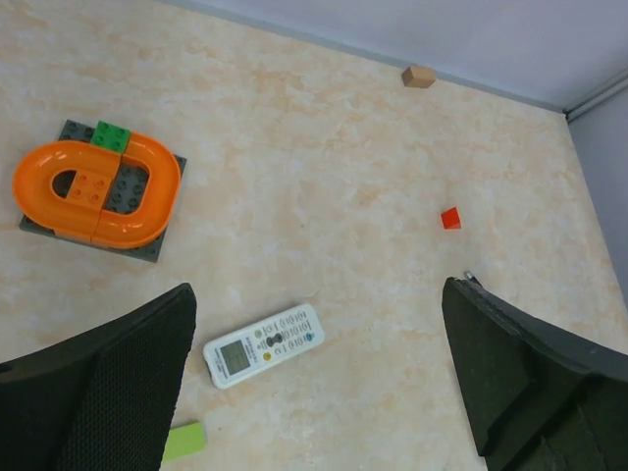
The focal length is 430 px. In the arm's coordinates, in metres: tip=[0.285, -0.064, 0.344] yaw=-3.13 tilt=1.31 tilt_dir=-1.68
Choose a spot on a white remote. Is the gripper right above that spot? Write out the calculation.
White remote: at (279, 338)
Where the gripper would land: (185, 376)
Gap right in the picture: about 0.088 m
Gap up in the picture: about 0.041 m
Picture right, in the arm's axes = (cos(yaw), sin(yaw)) = (cos(-3.13), sin(-3.13)) = (-1.000, -0.012)
Picture up, in the arm's axes = (-sin(yaw), cos(yaw)) = (0.012, -1.000)
Move = gap right * picture right + gap up * picture up = 0.088 * (-1.000, -0.012) + 0.041 * (0.012, -1.000) = (-0.088, -0.042) m
New position = tip + move = (0.285, -0.064) + (-0.088, -0.042) = (0.197, -0.106) m
Distance to move = sqrt((-0.088)^2 + (-0.042)^2) = 0.098 m
Lined up (within 0.02 m)? 0.098 >= 0.02, so no
